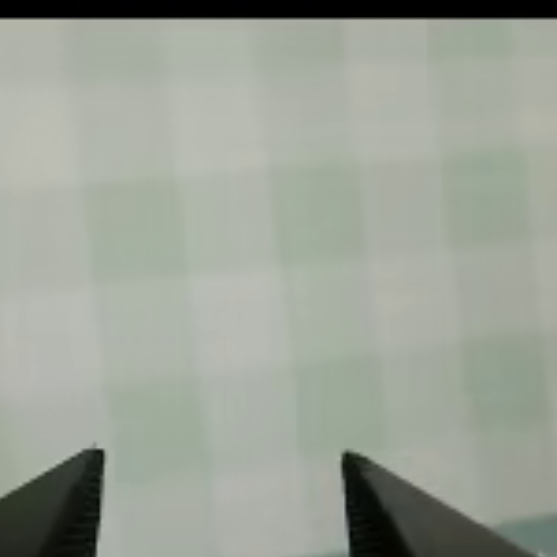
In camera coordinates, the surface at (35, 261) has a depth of 35 centimetres.
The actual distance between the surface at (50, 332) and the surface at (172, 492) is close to 8 centimetres.
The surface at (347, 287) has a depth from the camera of 38 centimetres.
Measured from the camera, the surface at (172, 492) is 35 centimetres away.
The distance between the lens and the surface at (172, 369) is 36 centimetres.
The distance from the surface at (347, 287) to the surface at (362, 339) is 2 centimetres.
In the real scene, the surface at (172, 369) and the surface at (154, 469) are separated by 4 centimetres, point to point.
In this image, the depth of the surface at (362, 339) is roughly 38 centimetres.
